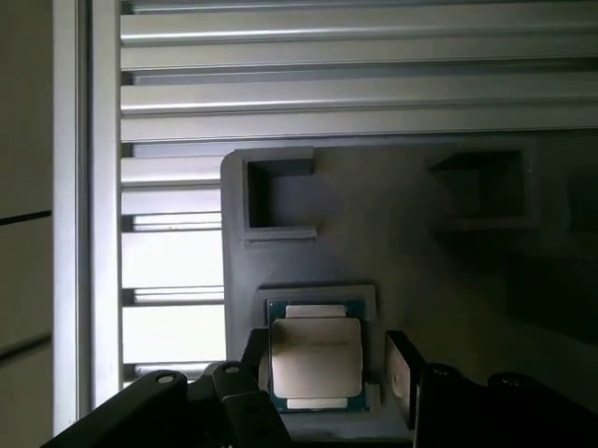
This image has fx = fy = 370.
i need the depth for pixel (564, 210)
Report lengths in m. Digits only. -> 0.190
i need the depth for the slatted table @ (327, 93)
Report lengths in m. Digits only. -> 0.200
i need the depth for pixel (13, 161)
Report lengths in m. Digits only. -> 1.040
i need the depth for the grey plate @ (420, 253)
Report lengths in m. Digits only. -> 0.189
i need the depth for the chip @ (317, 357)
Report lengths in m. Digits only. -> 0.173
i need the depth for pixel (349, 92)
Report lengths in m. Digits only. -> 0.200
